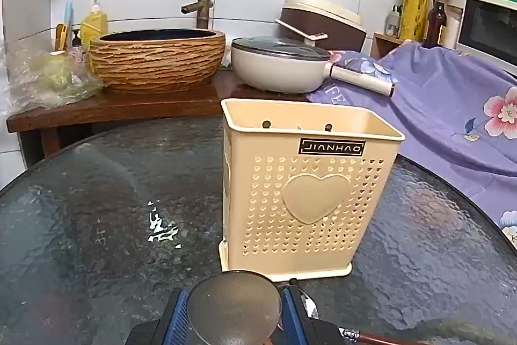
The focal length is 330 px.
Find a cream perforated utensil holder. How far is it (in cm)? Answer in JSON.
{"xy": [304, 170], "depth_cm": 23.8}
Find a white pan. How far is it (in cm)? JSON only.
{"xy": [280, 65], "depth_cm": 75.8}
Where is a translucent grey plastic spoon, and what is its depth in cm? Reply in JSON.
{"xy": [235, 308], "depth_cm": 13.2}
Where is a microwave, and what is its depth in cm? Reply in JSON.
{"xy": [486, 31], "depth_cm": 72.8}
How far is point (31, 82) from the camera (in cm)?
65.6
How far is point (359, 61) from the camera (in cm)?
82.8
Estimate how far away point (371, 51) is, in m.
1.23
